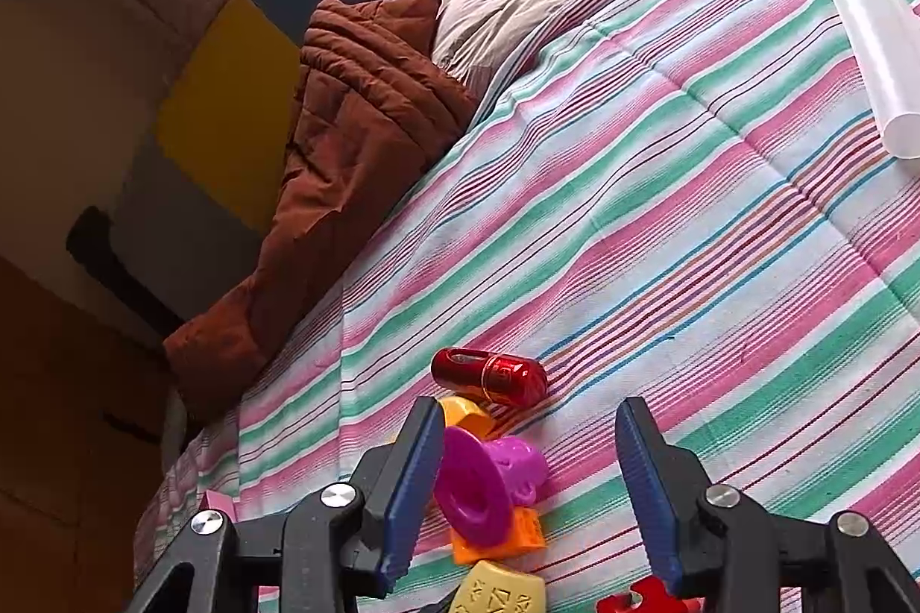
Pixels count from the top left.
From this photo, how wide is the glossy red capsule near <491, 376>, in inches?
Somewhere near 1.1 in.
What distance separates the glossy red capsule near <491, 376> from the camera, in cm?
I'd estimate 22.4 cm.
